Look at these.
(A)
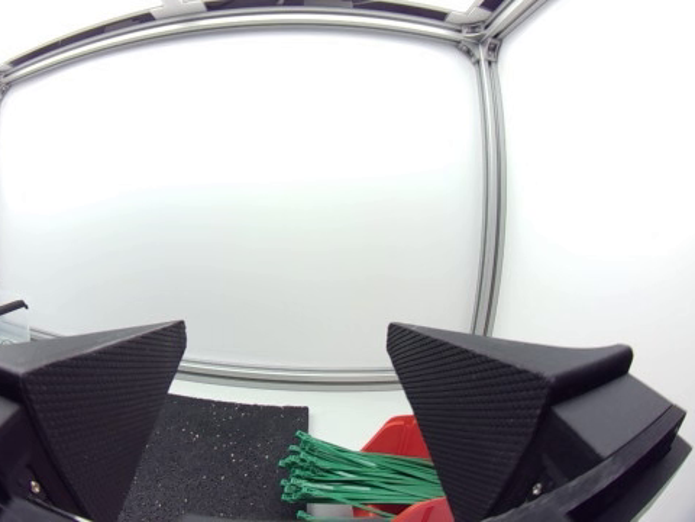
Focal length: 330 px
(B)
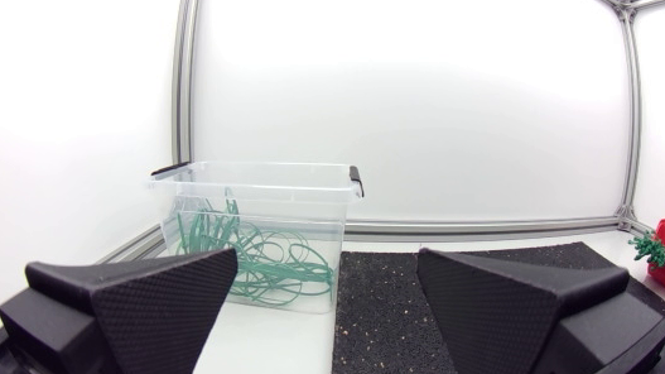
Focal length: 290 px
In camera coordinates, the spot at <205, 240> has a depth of 333 mm.
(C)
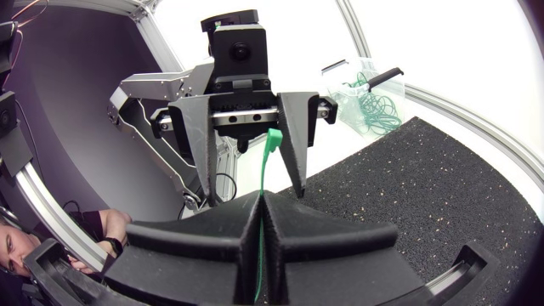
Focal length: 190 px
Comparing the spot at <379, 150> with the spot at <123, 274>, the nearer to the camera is the spot at <123, 274>.
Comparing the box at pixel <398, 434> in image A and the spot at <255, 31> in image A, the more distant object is the spot at <255, 31> in image A.
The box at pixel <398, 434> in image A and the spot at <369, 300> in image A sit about 339 mm from each other.
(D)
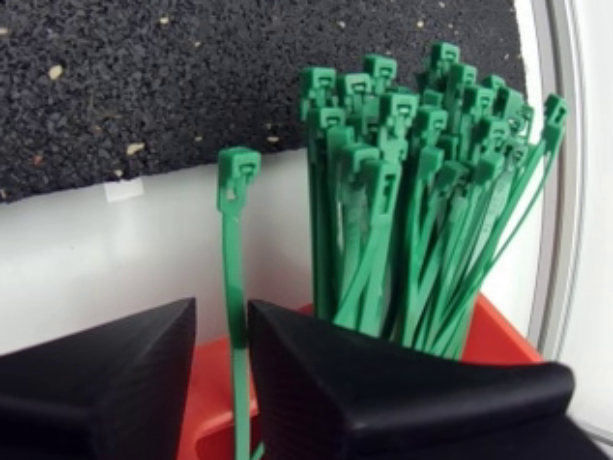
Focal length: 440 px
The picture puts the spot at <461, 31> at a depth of 246 mm.
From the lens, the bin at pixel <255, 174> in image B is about 478 mm away.
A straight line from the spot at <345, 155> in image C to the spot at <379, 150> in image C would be 99 mm long.
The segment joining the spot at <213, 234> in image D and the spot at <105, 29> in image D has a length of 91 mm.
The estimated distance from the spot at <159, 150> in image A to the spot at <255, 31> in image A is 331 mm.
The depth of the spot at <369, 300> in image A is 670 mm.
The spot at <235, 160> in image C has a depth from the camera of 761 mm.
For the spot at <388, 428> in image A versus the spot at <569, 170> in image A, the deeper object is the spot at <569, 170> in image A.
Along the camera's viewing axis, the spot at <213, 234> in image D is 177 mm out.
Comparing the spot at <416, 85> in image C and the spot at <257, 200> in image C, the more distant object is the spot at <416, 85> in image C.
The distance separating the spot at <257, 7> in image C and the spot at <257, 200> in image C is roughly 759 mm.
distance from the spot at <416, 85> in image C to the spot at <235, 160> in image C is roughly 744 mm
